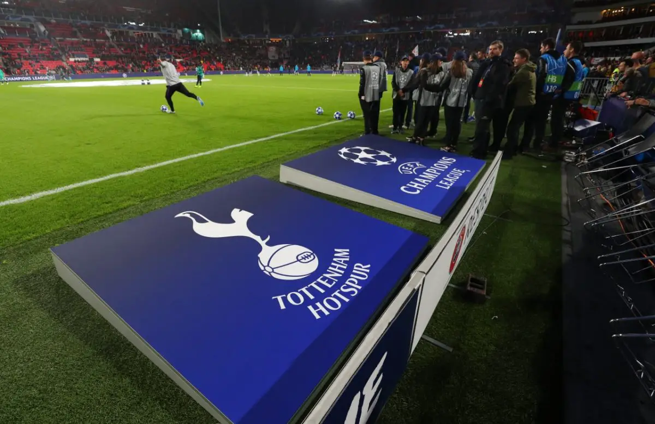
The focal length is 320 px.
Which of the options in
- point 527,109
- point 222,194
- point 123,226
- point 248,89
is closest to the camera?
point 123,226

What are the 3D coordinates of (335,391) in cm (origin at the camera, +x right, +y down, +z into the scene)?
(2, 54, 95)

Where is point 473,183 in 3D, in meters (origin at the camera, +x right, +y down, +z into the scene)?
(2.25, -0.44, 4.88)

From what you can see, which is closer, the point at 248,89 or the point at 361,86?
the point at 361,86

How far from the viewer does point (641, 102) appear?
5441mm

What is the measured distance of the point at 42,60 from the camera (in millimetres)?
29094

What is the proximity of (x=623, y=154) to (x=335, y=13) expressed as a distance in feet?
209

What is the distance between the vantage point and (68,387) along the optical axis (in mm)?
1715

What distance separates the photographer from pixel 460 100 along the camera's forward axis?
222 inches

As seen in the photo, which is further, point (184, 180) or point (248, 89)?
point (248, 89)

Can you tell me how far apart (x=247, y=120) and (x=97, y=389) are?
798 centimetres

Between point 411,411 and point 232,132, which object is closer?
point 411,411

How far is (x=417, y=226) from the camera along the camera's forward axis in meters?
3.55

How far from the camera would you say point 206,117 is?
9.17 metres

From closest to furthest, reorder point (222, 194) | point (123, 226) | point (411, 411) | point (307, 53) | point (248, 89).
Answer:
point (411, 411) < point (123, 226) < point (222, 194) < point (248, 89) < point (307, 53)

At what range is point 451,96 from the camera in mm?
5754

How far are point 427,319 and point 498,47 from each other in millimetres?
4797

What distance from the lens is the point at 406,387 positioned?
1829 mm

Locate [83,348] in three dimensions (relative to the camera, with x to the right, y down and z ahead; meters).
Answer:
(-1.50, 0.84, 1.94)

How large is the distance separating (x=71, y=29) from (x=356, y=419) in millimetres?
51325

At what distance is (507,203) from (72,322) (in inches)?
188

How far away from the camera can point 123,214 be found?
11.4ft

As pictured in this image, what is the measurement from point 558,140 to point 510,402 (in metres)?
6.93
